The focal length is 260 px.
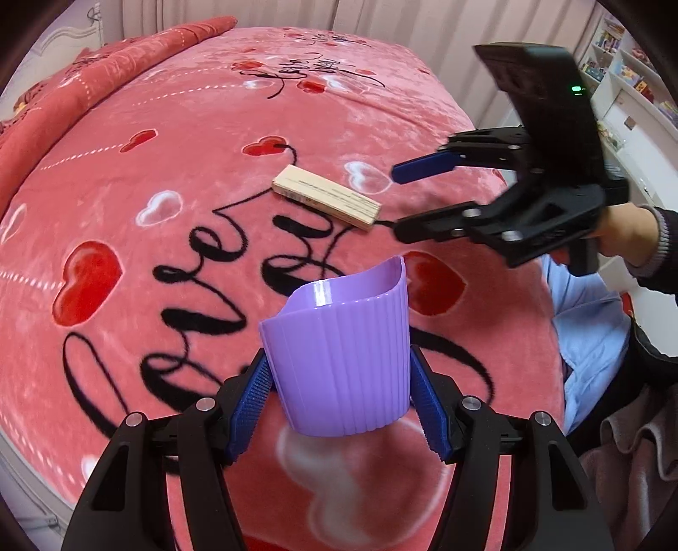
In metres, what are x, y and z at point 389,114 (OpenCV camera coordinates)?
(0.082, -0.275, 0.333)

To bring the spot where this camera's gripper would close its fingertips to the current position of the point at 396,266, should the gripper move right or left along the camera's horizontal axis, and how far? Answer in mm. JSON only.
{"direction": "right", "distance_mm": 28}

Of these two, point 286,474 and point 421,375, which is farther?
point 286,474

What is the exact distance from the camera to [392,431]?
0.468 feet

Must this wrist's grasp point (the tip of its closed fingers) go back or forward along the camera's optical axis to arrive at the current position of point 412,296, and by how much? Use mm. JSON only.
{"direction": "forward", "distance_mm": 60}

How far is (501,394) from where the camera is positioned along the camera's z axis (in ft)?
0.521

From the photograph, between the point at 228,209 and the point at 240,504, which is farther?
the point at 228,209

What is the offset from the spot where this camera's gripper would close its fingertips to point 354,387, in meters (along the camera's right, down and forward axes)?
(0.006, -0.003, -0.048)

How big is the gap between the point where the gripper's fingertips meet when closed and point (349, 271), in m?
0.079

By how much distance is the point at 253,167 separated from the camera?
0.750 ft

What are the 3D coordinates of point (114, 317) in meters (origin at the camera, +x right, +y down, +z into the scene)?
(-0.166, 0.019, 0.142)

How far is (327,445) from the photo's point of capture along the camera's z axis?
0.133 meters

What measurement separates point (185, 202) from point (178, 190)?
0.078 ft

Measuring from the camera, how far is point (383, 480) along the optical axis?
0.126m

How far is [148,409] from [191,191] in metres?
0.190

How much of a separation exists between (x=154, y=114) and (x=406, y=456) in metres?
0.546

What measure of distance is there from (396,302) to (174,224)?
0.639 ft

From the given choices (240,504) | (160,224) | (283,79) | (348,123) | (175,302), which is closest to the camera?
(240,504)

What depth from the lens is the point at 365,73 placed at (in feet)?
1.456

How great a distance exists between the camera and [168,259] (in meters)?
0.170

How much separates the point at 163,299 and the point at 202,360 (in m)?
0.055

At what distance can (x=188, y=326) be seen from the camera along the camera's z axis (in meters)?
0.152

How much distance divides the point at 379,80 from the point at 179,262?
556 millimetres

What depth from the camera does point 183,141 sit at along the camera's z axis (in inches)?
9.54

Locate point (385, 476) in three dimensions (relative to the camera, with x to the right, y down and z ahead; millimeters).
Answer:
(29, 111, 127)

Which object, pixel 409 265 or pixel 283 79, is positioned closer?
pixel 409 265

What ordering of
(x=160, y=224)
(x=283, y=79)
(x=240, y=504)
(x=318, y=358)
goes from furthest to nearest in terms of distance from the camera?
1. (x=283, y=79)
2. (x=160, y=224)
3. (x=240, y=504)
4. (x=318, y=358)
